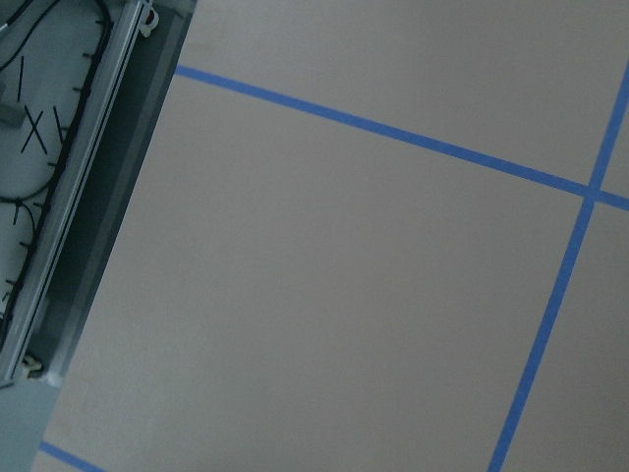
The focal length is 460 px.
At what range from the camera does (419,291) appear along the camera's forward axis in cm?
40.1

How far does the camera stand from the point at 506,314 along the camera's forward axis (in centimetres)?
39.0

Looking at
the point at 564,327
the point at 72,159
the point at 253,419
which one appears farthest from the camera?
the point at 72,159

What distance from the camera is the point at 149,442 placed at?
42.6cm

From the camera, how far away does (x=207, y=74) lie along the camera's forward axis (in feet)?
1.433

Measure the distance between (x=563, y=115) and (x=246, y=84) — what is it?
0.284 m

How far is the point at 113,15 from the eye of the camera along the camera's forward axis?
124.8 centimetres

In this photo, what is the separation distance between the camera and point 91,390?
0.436 m

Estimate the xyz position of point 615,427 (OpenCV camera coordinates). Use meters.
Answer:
(0.248, 0.156, 0.374)

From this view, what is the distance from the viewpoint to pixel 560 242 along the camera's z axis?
387 millimetres

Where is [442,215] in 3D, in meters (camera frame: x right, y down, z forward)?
(0.113, -0.019, 0.401)

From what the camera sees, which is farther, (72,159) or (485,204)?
(72,159)

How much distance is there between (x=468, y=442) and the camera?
38.9cm

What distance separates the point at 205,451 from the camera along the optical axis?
41.8 cm

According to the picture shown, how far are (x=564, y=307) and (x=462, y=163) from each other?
0.488 ft

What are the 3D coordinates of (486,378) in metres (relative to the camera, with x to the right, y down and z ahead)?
(0.146, 0.120, 0.389)

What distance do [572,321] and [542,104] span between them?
0.612ft

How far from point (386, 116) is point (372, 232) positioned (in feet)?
0.347

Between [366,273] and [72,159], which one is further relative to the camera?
[72,159]

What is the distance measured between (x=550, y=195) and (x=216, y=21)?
0.346 meters

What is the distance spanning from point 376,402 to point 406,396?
0.026 meters

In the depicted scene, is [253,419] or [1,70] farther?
[1,70]

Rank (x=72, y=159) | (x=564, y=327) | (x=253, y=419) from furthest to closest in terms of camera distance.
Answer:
(x=72, y=159) > (x=253, y=419) > (x=564, y=327)
